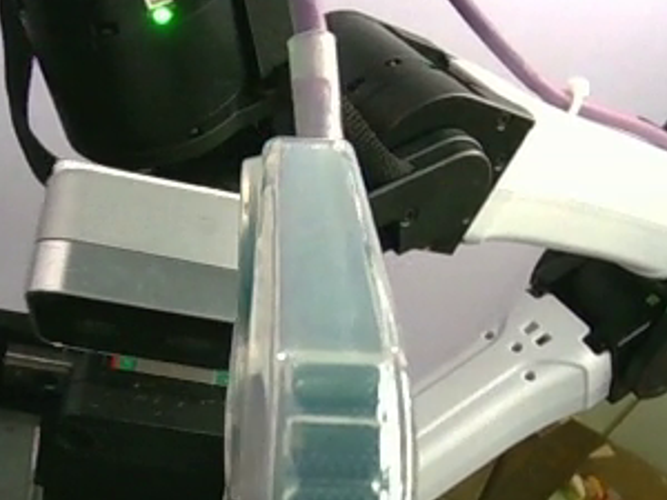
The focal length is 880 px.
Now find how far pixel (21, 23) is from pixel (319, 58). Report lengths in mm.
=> 94 mm
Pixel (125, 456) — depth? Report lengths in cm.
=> 20.1 cm
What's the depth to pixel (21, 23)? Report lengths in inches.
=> 9.2 in
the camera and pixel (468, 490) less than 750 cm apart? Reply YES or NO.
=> YES
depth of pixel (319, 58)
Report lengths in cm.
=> 18.5 cm
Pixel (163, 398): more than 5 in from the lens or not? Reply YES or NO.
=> YES
